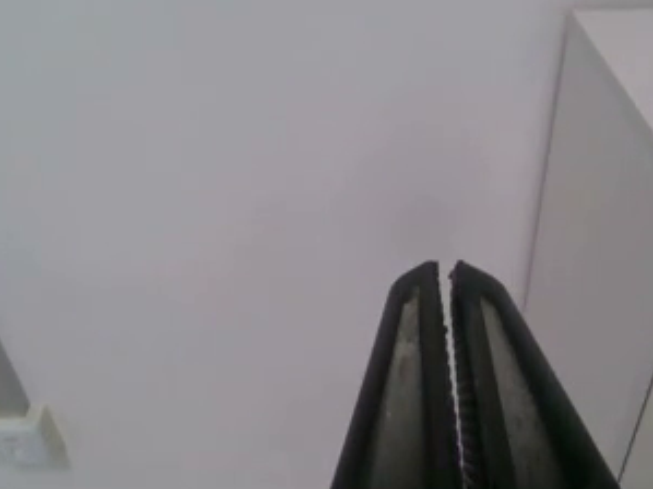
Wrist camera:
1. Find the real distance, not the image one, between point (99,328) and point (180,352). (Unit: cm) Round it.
My estimate is 8 centimeters.
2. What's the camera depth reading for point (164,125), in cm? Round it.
I'd estimate 58 centimeters.
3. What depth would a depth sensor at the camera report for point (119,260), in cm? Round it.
It's 65 centimeters away.
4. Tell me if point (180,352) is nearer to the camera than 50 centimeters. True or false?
False
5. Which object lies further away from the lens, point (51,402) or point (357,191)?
It would be point (51,402).
